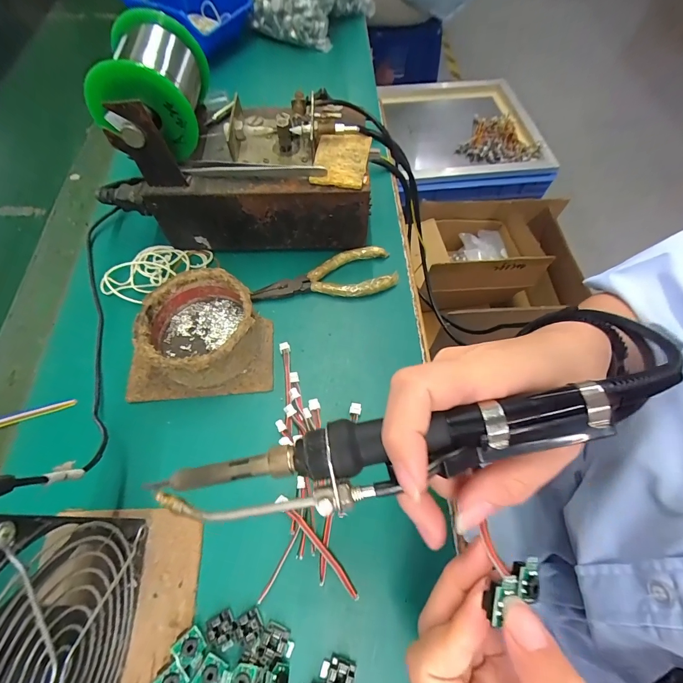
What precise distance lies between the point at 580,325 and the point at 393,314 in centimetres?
14.0

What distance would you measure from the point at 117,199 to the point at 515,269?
0.772 metres

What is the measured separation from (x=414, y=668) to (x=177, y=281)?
269 millimetres

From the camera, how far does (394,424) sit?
12.4 cm

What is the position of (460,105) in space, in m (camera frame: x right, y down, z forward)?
(0.368, -0.731, 1.101)

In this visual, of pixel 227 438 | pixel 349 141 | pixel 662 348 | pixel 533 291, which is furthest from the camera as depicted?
pixel 533 291

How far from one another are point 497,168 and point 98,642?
1137mm

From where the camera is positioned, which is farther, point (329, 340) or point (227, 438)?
point (329, 340)

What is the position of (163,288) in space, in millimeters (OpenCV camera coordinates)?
(-136, -41, 272)

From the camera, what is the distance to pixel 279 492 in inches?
9.48

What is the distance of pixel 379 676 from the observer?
0.652ft

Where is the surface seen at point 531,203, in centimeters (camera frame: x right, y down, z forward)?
(47.3, -34.3, 88.5)

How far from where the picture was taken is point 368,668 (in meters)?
0.200

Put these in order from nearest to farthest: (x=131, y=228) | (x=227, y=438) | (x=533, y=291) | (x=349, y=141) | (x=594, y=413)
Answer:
1. (x=594, y=413)
2. (x=227, y=438)
3. (x=349, y=141)
4. (x=131, y=228)
5. (x=533, y=291)

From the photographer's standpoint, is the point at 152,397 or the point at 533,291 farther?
the point at 533,291

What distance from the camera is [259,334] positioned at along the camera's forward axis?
291 millimetres

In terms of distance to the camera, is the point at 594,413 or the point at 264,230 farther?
the point at 264,230

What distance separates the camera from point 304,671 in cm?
19.9

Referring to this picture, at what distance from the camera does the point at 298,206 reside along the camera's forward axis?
0.943 ft

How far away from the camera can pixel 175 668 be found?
0.625ft

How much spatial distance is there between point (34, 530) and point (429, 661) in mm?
165

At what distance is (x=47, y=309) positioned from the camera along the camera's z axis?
1.000ft

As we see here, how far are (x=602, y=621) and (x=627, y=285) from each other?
22.8 centimetres
